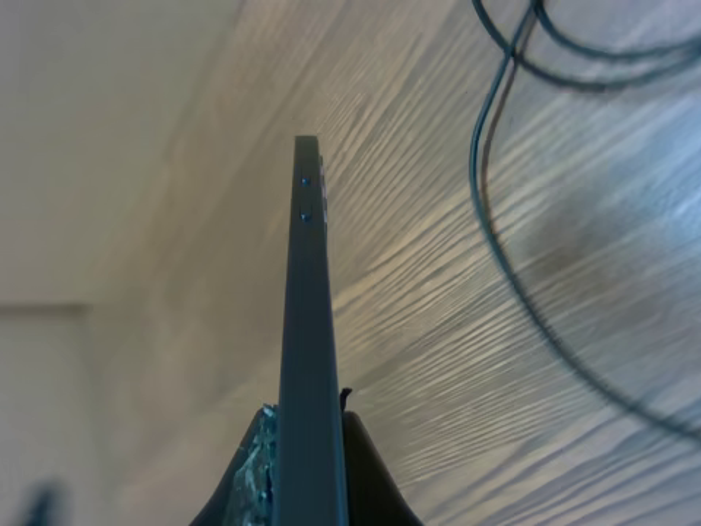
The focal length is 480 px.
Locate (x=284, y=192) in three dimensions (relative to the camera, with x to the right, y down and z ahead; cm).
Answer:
(-6.9, -7.3, 48.4)

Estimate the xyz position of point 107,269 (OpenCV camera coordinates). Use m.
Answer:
(-0.470, 0.013, 0.887)

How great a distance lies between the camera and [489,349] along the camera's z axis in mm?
319

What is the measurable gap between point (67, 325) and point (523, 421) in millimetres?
980

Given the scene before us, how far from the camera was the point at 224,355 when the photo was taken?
566mm

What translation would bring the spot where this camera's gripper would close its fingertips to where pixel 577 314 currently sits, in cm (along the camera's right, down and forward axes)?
(13.6, -0.5, 18.5)

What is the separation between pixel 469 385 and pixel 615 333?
10.0 cm

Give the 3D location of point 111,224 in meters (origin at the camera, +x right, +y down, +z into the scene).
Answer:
(-0.409, -0.066, 0.786)

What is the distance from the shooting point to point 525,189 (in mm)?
303

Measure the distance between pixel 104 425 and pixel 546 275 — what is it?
899 millimetres

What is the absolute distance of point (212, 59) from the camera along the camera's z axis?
0.598m

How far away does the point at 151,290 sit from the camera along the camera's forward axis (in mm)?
733

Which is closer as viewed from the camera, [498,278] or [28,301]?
[498,278]

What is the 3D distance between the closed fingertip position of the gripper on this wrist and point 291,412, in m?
0.026

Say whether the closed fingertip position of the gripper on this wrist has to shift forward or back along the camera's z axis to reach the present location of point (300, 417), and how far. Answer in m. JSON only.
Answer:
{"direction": "back", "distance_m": 0.024}

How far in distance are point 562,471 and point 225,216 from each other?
1.429 ft

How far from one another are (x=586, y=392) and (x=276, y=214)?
12.91 inches

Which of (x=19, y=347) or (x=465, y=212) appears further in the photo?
(x=19, y=347)

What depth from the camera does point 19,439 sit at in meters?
0.823

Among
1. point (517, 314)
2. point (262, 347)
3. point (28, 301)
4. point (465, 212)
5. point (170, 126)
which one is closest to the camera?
point (517, 314)

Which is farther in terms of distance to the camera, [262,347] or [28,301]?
[28,301]

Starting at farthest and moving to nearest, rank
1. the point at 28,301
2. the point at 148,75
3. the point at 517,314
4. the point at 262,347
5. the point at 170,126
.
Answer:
the point at 28,301 > the point at 170,126 > the point at 148,75 > the point at 262,347 > the point at 517,314

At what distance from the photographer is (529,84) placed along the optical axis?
30.1cm

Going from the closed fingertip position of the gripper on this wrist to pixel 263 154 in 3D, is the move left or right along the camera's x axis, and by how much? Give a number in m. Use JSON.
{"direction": "left", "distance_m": 0.089}

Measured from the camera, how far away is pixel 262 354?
50.7cm

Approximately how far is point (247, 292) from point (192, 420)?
0.223 metres

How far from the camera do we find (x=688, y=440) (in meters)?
0.242
